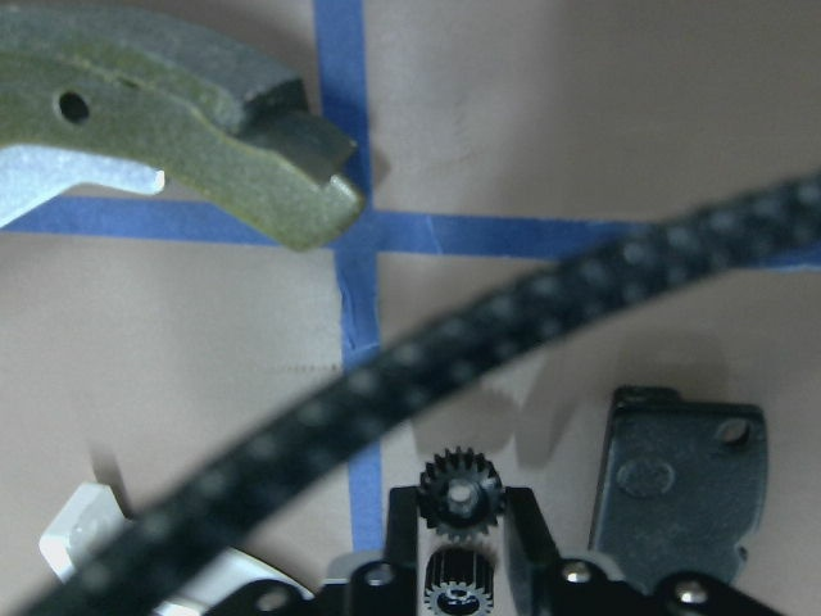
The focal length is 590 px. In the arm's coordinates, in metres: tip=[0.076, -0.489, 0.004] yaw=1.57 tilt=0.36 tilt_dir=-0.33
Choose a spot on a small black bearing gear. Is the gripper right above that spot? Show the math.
Small black bearing gear: pixel (461, 485)
Spot straight below the gripper: (460, 523)
Error right in the image ≈ 0.000 m
Error up in the image ≈ 0.016 m
Image right, in the arm's axes = (cos(yaw), sin(yaw)) = (cos(1.57), sin(1.57)) = (0.001, 1.000)
Image up, in the arm's axes = (-sin(yaw), cos(yaw)) = (-1.000, 0.001)
Move = error right × image right + error up × image up = 0.000 × (0.001, 1.000) + 0.016 × (-1.000, 0.001) = (-0.016, 0.000) m
Goal = tip + move = (0.076, -0.489) + (-0.016, 0.000) = (0.060, -0.489) m
Distance to move = √((-0.016)² + 0.000²) = 0.016 m
Lined up (within 0.02 m)? 0.016 < 0.02, so yes
